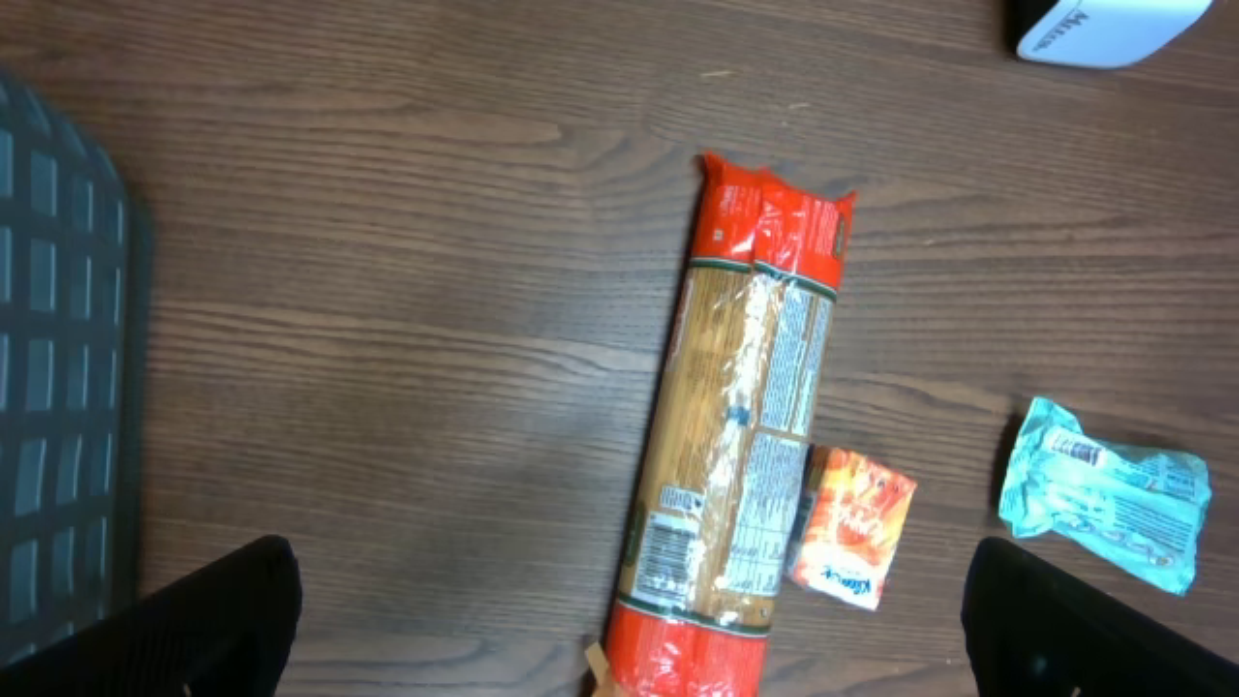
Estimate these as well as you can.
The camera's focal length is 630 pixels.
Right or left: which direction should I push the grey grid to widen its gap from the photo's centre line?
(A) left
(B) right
(A)
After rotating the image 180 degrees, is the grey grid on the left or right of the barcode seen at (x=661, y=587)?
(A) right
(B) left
(A)
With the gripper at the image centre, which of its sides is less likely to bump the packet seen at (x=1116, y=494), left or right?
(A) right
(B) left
(B)
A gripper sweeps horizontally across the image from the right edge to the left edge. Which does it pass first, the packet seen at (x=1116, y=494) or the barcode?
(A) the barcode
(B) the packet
(B)
